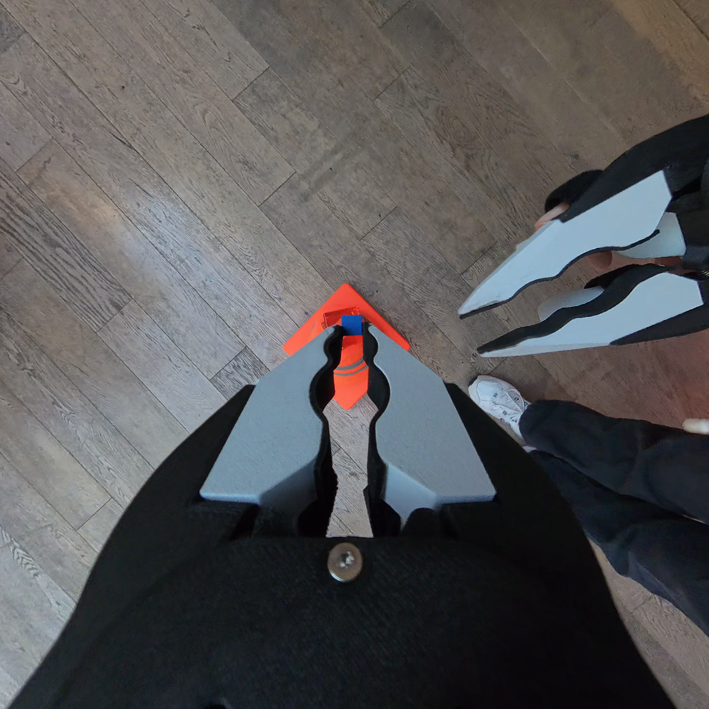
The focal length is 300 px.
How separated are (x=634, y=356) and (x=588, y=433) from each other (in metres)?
0.509

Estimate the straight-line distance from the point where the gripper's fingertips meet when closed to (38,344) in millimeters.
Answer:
1305

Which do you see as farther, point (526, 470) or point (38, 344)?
point (38, 344)

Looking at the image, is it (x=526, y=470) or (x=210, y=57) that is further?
(x=210, y=57)

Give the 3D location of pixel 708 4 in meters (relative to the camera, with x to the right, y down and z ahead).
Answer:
(0.967, -0.954, 0.812)

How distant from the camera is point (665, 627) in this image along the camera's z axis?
3.235ft

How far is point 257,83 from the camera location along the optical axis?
950mm

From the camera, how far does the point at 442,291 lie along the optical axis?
96.6 centimetres

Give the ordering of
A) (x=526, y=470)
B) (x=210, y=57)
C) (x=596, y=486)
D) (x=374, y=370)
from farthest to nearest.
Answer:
(x=210, y=57), (x=596, y=486), (x=374, y=370), (x=526, y=470)

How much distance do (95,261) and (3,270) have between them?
0.295 metres

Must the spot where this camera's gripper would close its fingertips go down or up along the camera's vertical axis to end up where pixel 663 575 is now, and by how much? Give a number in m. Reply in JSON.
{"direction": "down", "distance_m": 0.387}

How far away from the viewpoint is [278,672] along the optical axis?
0.129ft

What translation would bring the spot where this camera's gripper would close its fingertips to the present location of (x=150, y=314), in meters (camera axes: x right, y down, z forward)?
(-0.660, -0.114, 0.810)

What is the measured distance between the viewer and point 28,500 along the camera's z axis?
975 millimetres

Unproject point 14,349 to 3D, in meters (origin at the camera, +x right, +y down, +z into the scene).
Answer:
(-1.101, -0.017, 0.963)

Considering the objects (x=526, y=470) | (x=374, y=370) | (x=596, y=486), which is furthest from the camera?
(x=596, y=486)

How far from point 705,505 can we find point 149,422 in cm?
132.4

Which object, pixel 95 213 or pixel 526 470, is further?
pixel 95 213

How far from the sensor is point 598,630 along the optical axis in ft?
0.149

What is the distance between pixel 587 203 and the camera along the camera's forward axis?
0.140m

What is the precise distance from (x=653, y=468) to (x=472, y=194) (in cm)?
85.2

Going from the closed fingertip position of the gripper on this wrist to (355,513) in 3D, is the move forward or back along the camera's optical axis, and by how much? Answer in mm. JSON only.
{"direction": "forward", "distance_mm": 827}

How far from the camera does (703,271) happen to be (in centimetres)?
14.3

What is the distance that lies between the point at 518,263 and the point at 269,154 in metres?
1.057

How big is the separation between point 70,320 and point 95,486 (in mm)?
549

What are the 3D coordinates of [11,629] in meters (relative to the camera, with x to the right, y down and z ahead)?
(-1.137, 0.912, 0.985)

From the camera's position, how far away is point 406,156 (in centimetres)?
95.7
